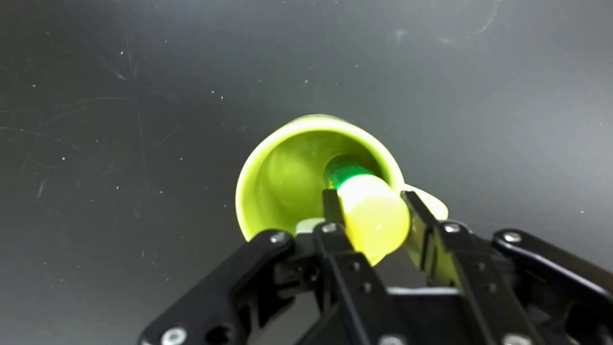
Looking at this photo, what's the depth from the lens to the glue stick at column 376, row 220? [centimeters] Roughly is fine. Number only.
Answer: 15
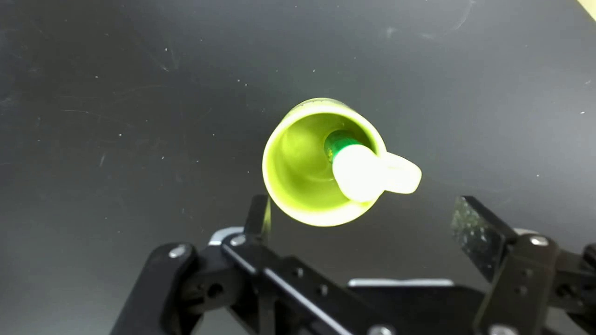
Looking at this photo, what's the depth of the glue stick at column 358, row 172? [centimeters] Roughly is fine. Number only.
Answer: 22
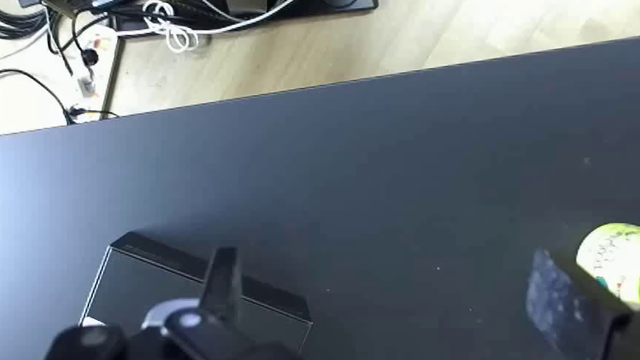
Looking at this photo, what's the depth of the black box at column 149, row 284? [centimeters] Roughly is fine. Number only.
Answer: 48
